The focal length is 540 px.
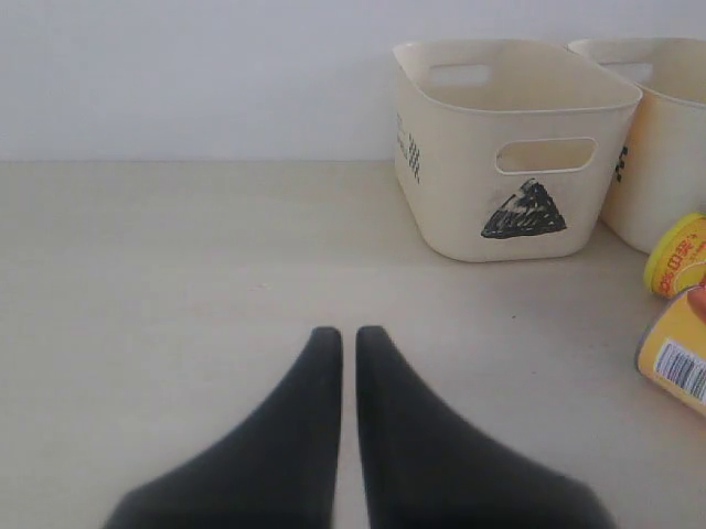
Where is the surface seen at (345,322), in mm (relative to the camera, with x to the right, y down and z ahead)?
(-4, 63, 414)

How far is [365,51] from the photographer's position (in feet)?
2.016

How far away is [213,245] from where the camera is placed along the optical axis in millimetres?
511

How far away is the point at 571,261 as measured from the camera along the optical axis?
48.5 cm

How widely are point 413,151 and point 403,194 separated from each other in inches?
4.26

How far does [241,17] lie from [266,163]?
169 mm

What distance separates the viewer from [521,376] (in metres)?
0.366

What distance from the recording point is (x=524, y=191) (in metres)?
0.431

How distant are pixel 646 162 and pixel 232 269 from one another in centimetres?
36.4

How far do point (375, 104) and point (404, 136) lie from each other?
128 mm

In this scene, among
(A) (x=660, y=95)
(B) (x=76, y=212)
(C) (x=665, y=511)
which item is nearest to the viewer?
(C) (x=665, y=511)

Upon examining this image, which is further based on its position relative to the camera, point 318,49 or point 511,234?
point 318,49

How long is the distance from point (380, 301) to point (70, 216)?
341 millimetres

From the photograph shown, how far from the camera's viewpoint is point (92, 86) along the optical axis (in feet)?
2.075

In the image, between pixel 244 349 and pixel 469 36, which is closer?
pixel 244 349

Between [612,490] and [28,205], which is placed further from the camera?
[28,205]

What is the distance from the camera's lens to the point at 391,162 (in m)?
0.679

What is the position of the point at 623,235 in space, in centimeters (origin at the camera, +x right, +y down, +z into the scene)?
(25.3, -0.4, 50.8)

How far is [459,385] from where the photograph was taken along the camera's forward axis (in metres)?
0.360

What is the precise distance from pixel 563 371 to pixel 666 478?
0.086 meters

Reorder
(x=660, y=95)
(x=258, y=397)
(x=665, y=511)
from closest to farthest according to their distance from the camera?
(x=665, y=511) < (x=258, y=397) < (x=660, y=95)

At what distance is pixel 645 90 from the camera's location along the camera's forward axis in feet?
1.456

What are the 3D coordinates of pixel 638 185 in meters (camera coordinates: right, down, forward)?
(0.249, -0.047, 0.475)
